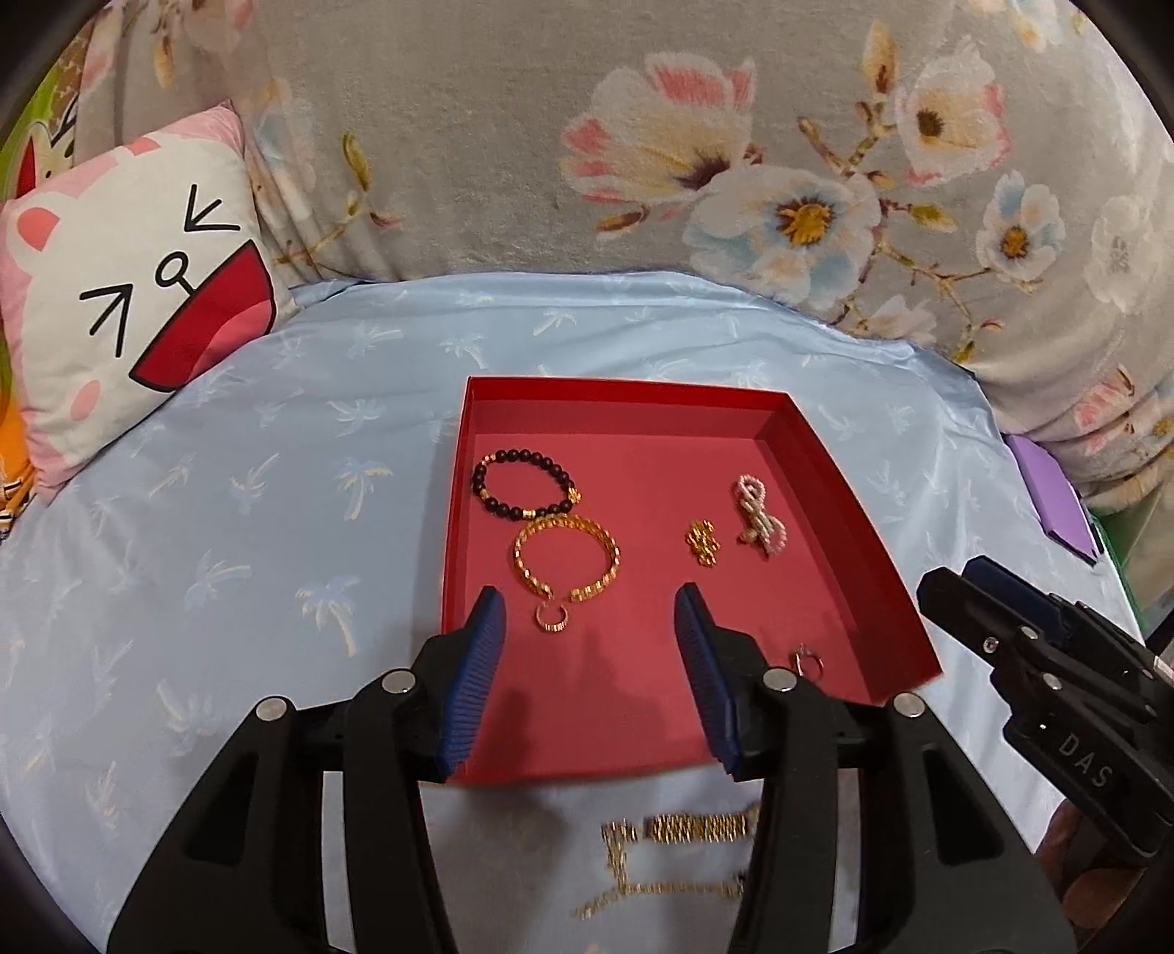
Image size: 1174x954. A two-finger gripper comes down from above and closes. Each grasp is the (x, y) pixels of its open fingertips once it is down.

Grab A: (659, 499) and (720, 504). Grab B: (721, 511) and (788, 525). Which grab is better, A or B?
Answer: B

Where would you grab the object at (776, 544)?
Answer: [[736, 472], [775, 565]]

